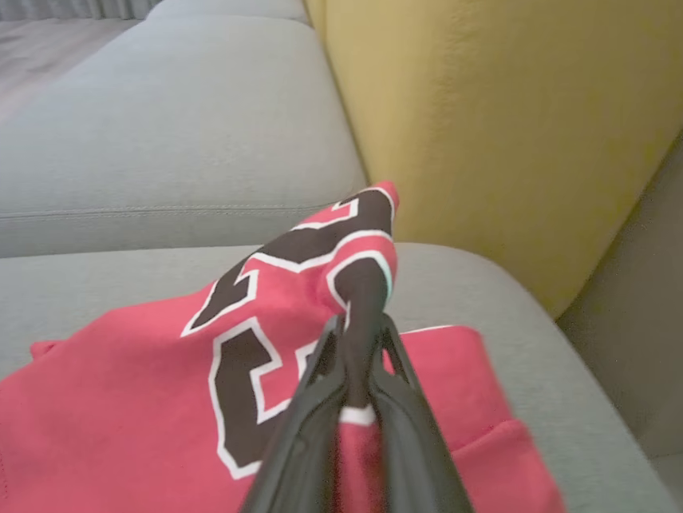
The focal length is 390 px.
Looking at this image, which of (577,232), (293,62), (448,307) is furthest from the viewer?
(293,62)

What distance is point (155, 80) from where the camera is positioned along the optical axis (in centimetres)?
67.6

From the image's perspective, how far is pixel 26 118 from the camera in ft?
1.862

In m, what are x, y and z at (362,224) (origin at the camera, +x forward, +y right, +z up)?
(0.111, 0.006, 0.009)

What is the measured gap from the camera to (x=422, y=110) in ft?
1.330

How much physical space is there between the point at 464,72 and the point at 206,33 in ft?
2.718

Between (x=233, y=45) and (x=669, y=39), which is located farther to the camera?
(x=233, y=45)

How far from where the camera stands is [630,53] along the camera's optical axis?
1.129 ft

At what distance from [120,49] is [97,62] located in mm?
86

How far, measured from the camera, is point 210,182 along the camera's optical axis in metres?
0.468

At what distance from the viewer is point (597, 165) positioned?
0.410 m

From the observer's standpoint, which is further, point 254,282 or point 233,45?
point 233,45

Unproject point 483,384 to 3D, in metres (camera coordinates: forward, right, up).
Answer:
(0.195, 0.073, -0.066)

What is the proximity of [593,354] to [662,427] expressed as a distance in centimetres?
12.8

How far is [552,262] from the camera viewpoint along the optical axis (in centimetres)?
49.2

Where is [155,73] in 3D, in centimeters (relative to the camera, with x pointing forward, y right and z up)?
(70.3, -31.6, 30.8)

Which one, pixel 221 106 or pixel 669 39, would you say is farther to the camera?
pixel 221 106

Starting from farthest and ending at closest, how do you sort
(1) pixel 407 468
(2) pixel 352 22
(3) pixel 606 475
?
(2) pixel 352 22 > (3) pixel 606 475 > (1) pixel 407 468

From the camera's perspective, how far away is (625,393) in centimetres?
50.2

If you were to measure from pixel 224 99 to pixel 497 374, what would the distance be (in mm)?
566

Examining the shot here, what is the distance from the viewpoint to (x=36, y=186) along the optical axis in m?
0.449

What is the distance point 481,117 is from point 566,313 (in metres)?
0.384

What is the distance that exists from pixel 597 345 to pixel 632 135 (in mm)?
304
